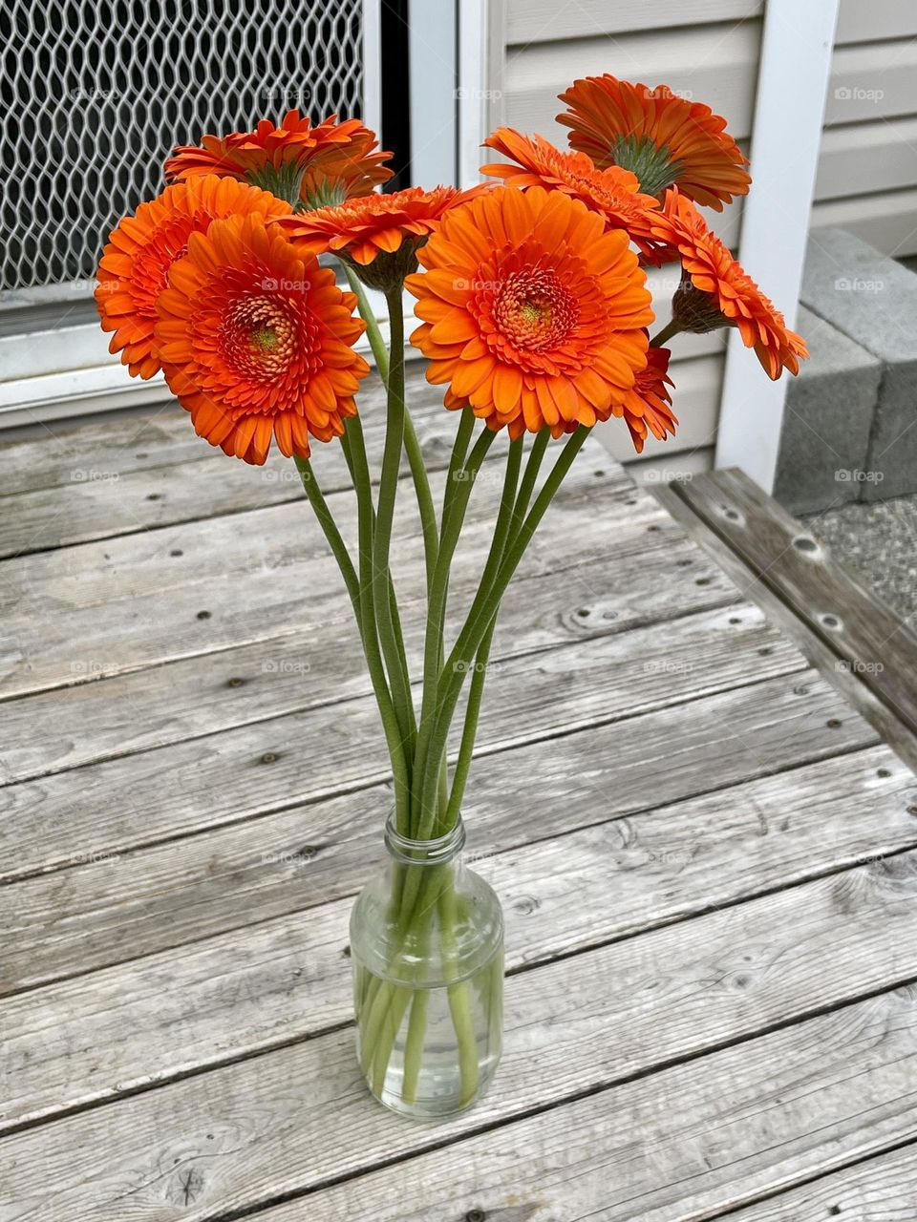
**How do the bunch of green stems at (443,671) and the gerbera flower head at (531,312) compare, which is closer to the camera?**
the gerbera flower head

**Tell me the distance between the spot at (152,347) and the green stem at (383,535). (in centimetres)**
about 14.6 centimetres

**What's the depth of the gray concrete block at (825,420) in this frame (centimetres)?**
about 238.6 centimetres

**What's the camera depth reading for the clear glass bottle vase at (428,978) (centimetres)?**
about 104.3 centimetres

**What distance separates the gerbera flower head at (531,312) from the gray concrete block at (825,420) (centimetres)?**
about 164.3 centimetres

